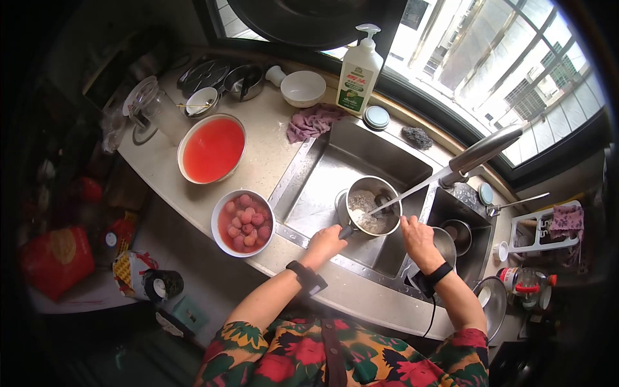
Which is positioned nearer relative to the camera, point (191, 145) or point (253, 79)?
point (191, 145)

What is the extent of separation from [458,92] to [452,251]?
0.655 m

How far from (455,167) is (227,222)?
465 mm

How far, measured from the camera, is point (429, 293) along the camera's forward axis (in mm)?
343

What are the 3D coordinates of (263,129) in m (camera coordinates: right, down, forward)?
(-0.157, -0.187, 0.548)

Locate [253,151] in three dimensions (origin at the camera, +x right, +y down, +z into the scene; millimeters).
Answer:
(-174, -114, 526)

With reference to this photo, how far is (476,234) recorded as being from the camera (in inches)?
22.48

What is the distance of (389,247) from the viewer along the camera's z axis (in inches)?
25.60

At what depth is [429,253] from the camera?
0.359 m

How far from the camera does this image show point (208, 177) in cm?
42.6

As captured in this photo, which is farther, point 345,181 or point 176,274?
point 176,274

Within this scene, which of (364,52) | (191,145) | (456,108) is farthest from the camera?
(456,108)

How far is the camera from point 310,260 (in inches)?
14.38

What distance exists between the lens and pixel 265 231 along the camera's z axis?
0.414 metres

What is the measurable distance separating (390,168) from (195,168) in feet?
2.181

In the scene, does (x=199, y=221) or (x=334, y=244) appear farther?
(x=199, y=221)

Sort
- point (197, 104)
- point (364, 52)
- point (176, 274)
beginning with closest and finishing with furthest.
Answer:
point (364, 52) → point (197, 104) → point (176, 274)

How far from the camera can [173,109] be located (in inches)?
17.03

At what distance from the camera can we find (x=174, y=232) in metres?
1.014

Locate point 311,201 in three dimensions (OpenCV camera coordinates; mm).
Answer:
(-19, 32, 684)

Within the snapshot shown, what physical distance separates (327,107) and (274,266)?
1.571 ft

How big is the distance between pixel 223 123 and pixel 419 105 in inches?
24.27

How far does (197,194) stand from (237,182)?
0.130 metres
